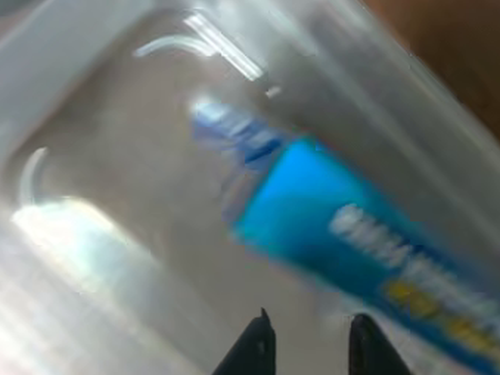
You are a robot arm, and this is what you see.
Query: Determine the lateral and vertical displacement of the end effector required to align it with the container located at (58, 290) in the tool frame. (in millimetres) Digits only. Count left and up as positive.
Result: [103, -51]
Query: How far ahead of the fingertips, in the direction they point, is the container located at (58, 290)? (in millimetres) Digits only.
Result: 85
